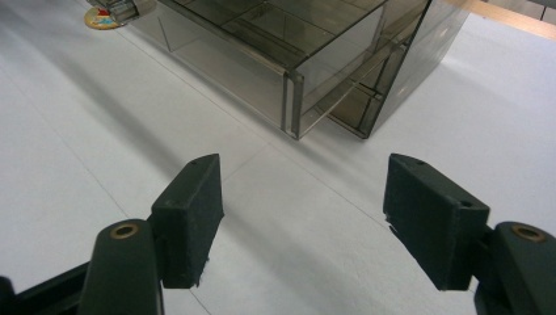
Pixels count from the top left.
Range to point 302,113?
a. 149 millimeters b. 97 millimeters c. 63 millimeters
b
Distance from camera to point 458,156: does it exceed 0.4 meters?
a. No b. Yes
a
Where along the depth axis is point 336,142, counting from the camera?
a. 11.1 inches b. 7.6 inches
b
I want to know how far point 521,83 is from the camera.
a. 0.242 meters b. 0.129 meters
a
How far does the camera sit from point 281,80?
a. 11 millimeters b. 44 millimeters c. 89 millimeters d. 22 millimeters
c
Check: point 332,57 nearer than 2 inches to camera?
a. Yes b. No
b
